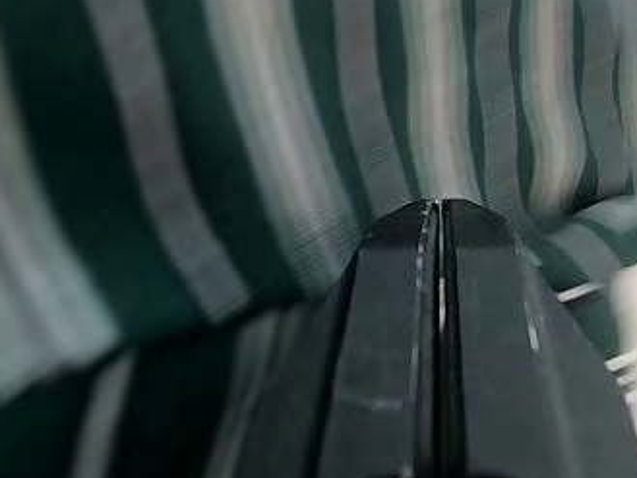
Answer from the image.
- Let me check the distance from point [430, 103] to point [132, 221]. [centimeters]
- 5.7 cm.
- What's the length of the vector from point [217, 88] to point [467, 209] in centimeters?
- 4.1 cm.
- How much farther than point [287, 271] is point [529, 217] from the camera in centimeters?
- 3.0 cm.
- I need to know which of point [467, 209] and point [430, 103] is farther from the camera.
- Point [430, 103].
